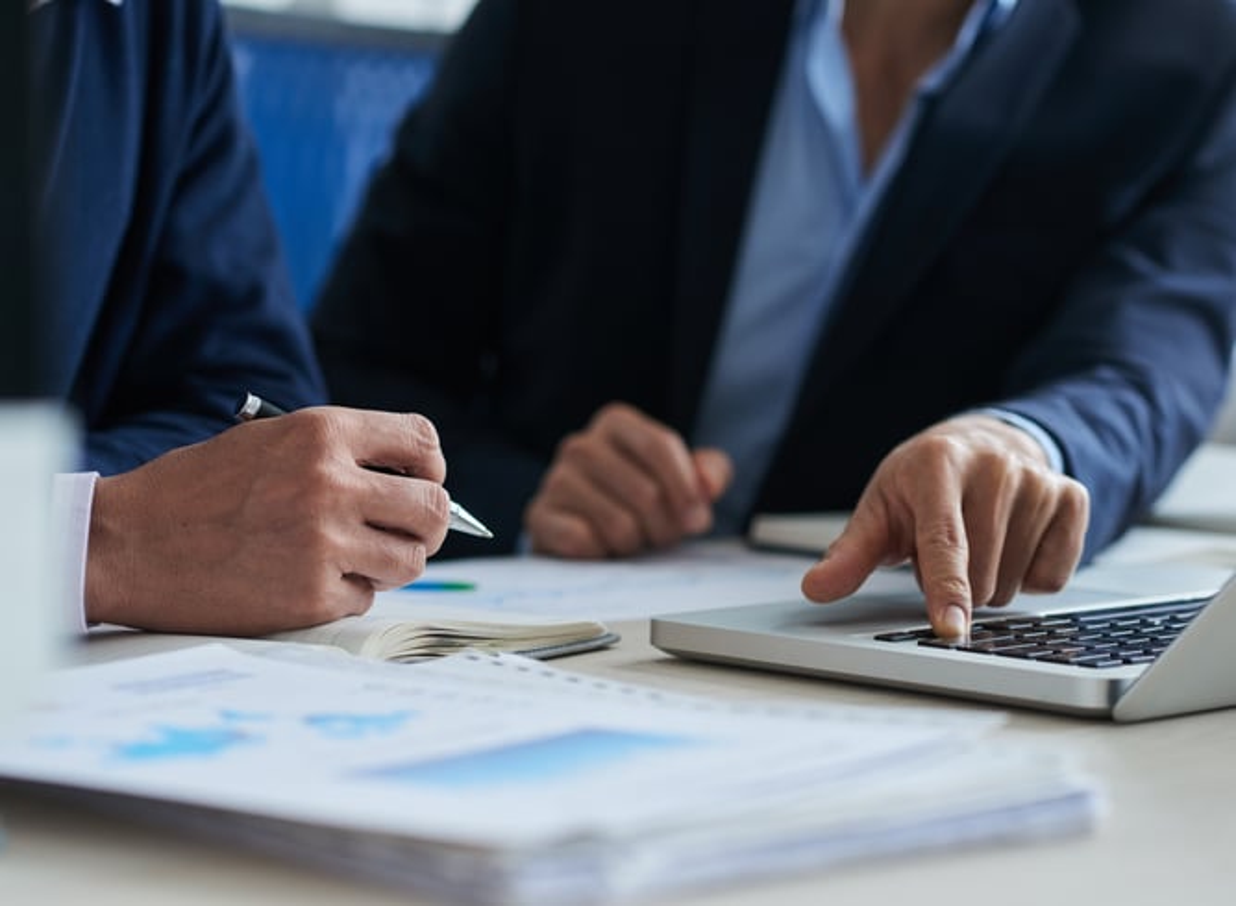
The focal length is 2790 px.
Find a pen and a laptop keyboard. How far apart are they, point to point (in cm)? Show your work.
Pen: at (272, 411), depth ≈ 98.4 cm
Laptop keyboard: at (1072, 636), depth ≈ 93.9 cm
Gap across the image ≈ 28.5 cm
Depth gap = 98.4 - 93.9 = 4.5 cm
Straight-line distance = √(gap across the image² + depth gap²) = √(28.5² + 4.5²) = 28.9 cm
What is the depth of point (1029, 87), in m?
1.454
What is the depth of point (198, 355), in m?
1.187
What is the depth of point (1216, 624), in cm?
85.6
